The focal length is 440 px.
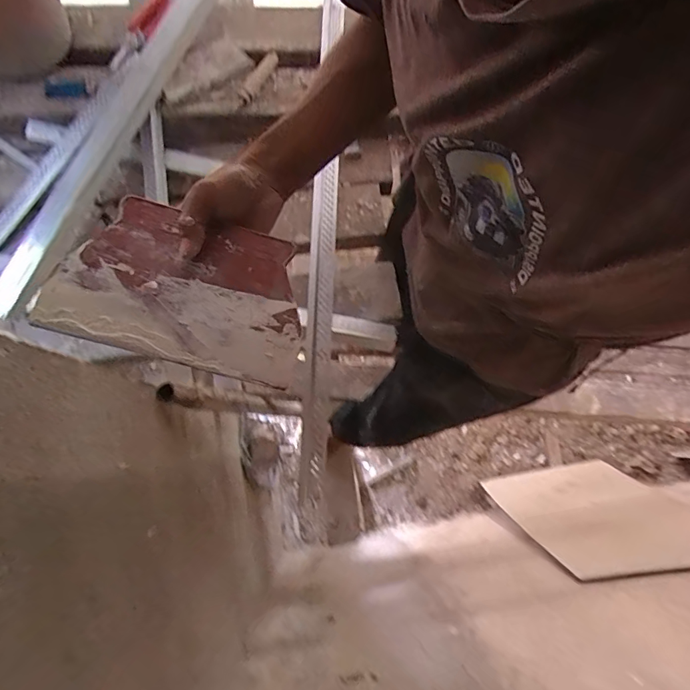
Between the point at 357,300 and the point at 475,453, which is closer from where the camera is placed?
the point at 357,300

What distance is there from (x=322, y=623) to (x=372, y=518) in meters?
1.217

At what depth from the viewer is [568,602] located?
1117 mm

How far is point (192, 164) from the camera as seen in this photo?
72.7 cm

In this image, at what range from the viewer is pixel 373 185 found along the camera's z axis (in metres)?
0.753

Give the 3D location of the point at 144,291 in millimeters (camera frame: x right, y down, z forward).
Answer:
(-177, -47, 383)

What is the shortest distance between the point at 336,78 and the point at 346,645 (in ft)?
3.944

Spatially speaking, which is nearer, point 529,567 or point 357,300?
point 357,300

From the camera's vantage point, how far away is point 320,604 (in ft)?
4.580

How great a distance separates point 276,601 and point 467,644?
2.205ft

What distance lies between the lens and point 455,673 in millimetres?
867

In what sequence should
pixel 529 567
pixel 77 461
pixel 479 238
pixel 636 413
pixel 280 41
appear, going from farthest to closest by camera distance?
1. pixel 529 567
2. pixel 636 413
3. pixel 280 41
4. pixel 77 461
5. pixel 479 238

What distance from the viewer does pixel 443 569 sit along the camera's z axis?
1539 mm

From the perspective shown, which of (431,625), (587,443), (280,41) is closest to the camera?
(280,41)

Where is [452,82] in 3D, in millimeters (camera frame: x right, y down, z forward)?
(61, -150, 248)

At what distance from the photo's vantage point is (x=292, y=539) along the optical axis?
2273 mm

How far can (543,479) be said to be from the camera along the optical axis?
2343mm

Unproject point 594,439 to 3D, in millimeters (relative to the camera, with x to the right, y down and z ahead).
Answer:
(1455, 550, 2544)

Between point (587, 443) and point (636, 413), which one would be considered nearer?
point (636, 413)

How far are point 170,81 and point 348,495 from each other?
222.5 cm

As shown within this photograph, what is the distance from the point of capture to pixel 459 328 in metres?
0.539

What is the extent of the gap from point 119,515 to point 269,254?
396mm

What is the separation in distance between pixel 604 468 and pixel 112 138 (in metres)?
2.590
